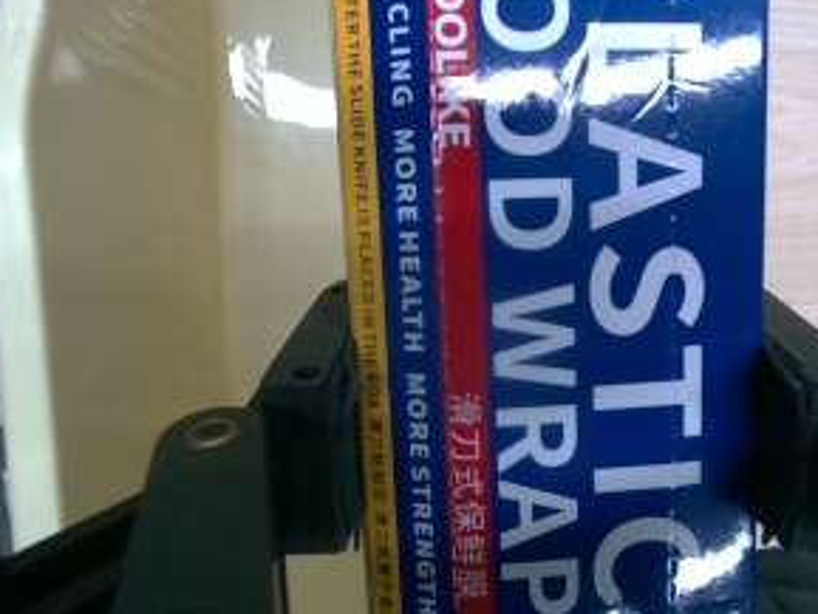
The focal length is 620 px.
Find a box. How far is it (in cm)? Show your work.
Position in the image: (550, 63)
Endpoints: (352, 278), (759, 278)
Apparent size = 759 - 352 = 407 px
Actual size ~ 5.2 cm
Distance = focal length * actual size / apparent size = 620 * 5.2 / 407 = 7.9 cm
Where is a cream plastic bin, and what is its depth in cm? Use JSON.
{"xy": [159, 137], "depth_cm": 21.2}
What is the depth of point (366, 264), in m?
0.076
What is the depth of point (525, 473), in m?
0.080
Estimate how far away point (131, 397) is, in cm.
18.5
